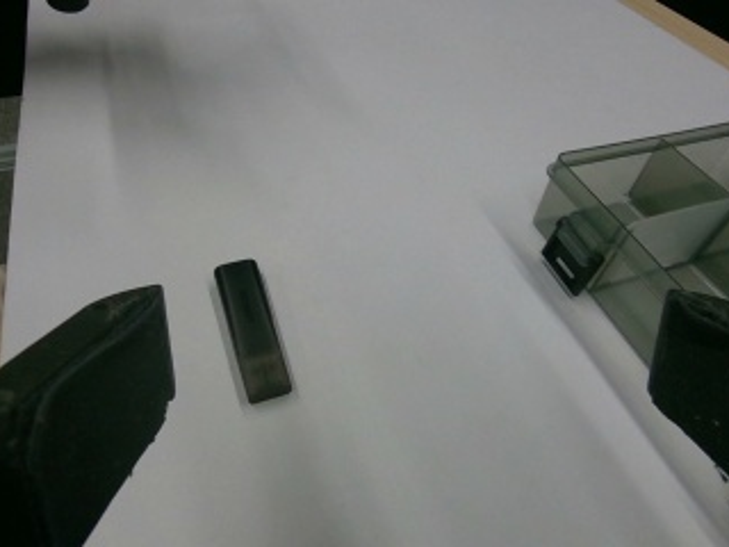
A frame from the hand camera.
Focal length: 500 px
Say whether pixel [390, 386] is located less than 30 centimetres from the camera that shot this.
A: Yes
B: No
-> A
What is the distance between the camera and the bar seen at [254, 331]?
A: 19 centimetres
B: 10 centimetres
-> A
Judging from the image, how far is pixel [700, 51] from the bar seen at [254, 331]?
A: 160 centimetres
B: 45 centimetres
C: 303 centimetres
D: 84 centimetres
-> B
